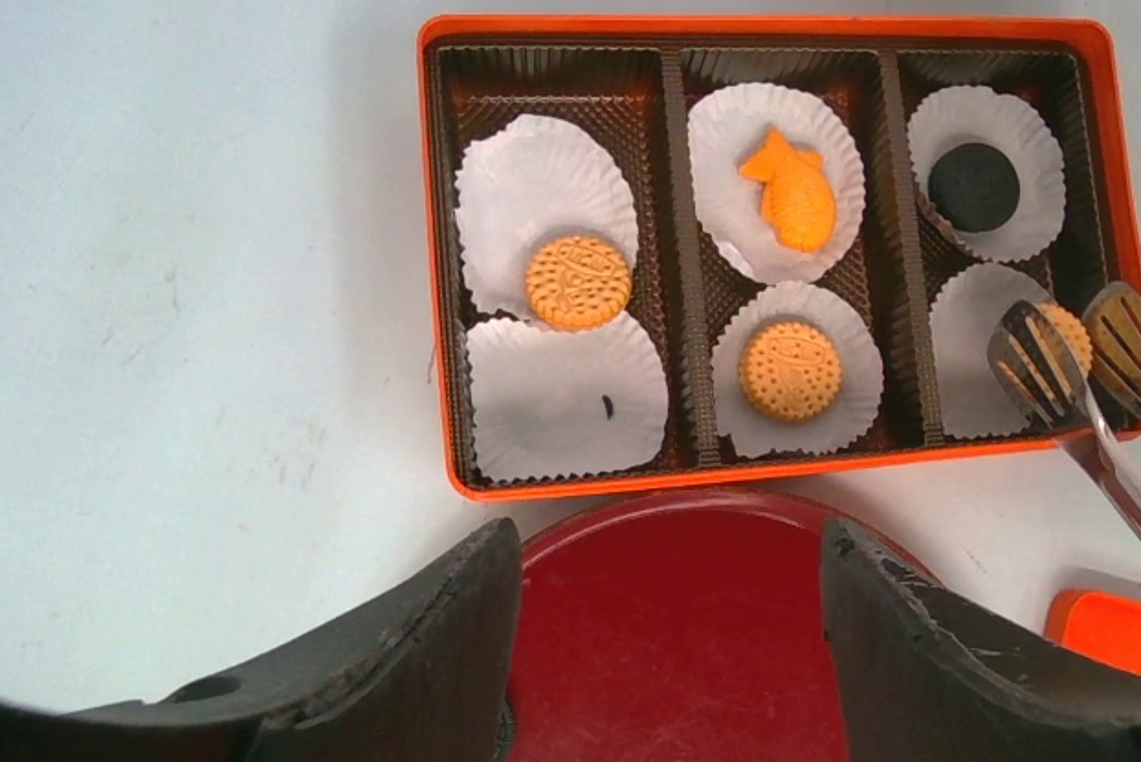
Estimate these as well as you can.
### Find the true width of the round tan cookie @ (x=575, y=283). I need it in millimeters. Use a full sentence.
Edge to edge, the round tan cookie @ (x=575, y=283) spans 48 millimeters.

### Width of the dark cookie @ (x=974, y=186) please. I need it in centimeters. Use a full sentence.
To fit around the dark cookie @ (x=974, y=186), the fingers should spread 4.6 centimeters.

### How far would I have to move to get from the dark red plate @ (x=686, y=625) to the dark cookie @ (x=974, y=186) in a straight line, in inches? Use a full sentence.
The dark red plate @ (x=686, y=625) and the dark cookie @ (x=974, y=186) are 10.3 inches apart.

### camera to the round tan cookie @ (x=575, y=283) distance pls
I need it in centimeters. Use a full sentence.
From the lens, the round tan cookie @ (x=575, y=283) is about 35.5 centimeters away.

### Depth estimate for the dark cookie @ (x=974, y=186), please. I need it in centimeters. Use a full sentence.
From the viewpoint of this photo, the dark cookie @ (x=974, y=186) is 40.0 centimeters away.

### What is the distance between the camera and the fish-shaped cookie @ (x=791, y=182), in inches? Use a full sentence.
Relative to the camera, the fish-shaped cookie @ (x=791, y=182) sits at a depth of 15.0 inches.

